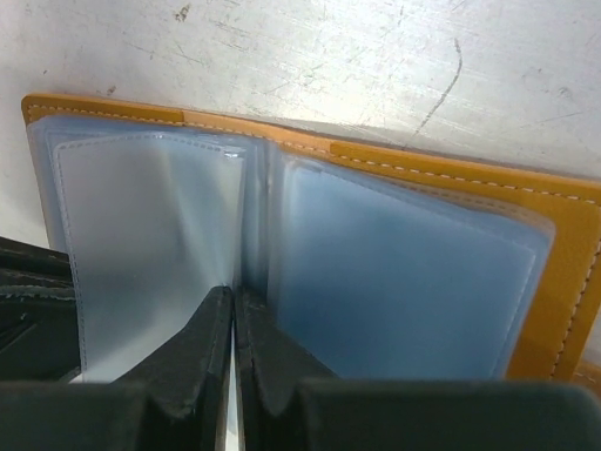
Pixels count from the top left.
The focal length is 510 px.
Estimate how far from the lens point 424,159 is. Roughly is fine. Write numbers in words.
eleven centimetres
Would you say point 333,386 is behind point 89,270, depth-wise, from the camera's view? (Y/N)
N
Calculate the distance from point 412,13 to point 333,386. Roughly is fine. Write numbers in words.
nine centimetres
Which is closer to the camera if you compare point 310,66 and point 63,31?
point 310,66
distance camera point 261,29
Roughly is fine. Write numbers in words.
twelve centimetres
